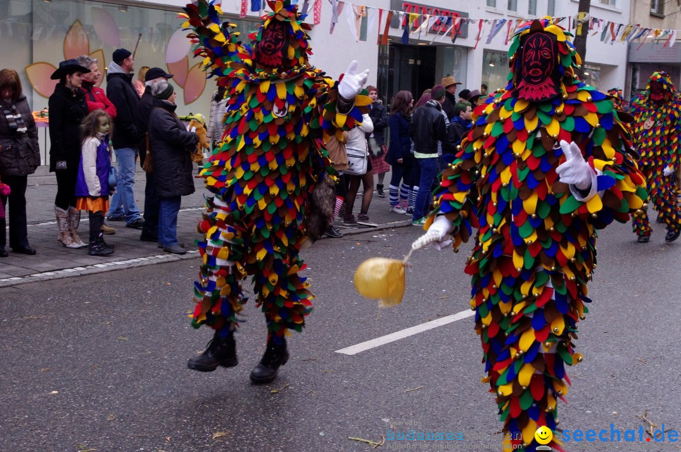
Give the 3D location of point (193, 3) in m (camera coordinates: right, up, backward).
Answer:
(-0.84, 1.27, -4.54)

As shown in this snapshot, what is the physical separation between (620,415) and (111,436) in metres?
2.55

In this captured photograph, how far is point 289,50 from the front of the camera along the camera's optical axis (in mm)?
4254

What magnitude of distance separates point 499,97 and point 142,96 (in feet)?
20.0

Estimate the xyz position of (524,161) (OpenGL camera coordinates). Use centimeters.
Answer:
(72, 25, -311)

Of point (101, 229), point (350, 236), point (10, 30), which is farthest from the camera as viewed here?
point (10, 30)

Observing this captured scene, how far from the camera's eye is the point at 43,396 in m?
4.20

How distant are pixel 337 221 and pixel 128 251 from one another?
3356 millimetres

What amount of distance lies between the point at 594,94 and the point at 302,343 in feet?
9.01

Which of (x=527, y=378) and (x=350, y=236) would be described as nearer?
(x=527, y=378)

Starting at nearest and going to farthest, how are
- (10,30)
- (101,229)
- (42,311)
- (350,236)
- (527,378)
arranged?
(527,378)
(42,311)
(101,229)
(350,236)
(10,30)

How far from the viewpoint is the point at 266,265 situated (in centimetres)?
429

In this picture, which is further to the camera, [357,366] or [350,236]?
[350,236]

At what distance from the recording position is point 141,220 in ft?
30.7

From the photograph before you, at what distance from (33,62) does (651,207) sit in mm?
10457

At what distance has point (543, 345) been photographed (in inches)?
118

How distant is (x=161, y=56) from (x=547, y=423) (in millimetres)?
12297

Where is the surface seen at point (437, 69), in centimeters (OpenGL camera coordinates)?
(257, 414, -2089)

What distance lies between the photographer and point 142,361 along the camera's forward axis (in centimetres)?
479

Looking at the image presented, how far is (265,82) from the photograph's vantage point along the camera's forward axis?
4.23 m

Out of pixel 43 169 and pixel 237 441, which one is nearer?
pixel 237 441

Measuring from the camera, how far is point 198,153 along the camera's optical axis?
8.56 meters

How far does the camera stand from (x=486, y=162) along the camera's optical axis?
3.23 m
